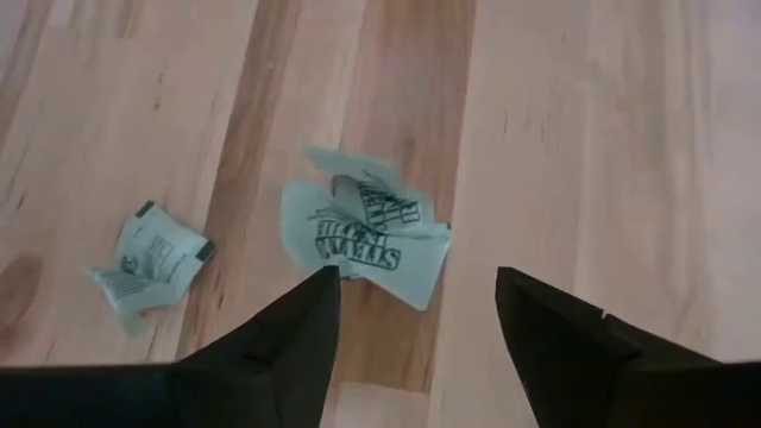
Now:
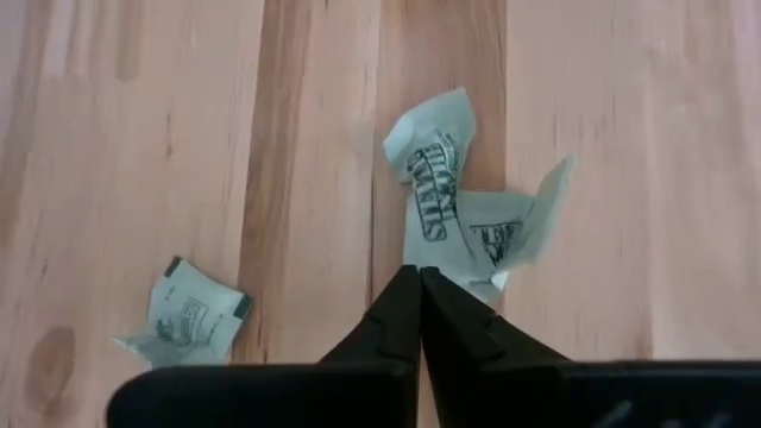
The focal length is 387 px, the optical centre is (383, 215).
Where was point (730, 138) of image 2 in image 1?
[654, 145]
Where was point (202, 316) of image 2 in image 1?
[166, 254]
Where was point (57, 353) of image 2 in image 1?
[22, 280]
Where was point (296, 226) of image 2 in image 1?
[265, 183]
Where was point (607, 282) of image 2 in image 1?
[537, 259]
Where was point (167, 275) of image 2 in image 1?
[138, 216]
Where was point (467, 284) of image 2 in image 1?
[413, 248]
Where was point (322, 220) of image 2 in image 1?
[289, 180]
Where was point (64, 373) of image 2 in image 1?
[26, 299]
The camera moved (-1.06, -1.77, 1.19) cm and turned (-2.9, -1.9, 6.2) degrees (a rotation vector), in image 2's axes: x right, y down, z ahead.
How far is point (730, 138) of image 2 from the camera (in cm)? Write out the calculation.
In image 1: (654, 145)
Lens distortion: small
Corrected for the turn = (654, 145) rotated by (2.9, 1.9, -6.2) degrees = (667, 92)
Parallax in x = 667 - 730 = -63 px
Pixels from centre = 667 - 383 = 284 px
Depth = (focal length * move right - pixels from centre * move ahead) / parallax = (387 * (-1.06) - 284 * 1.19) / (-63) = (-410.22 - 337.96) / (-63) = -748.18 / (-63) = 11.9 cm
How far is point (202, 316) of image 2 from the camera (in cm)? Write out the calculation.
In image 1: (166, 254)
Lens distortion: small
Corrected for the turn = (166, 254) rotated by (2.9, 1.9, -6.2) degrees = (188, 256)
Parallax in y = 256 - 316 = -60 px
Pixels from centre = 256 - 215 = 41 px
Depth = (focal length * move down - pixels from centre * move ahead) / parallax = (387 * (-1.77) - 41 * 1.19) / (-60) = (-684.99 - 48.79) / (-60) = -733.78 / (-60) = 12.2 cm
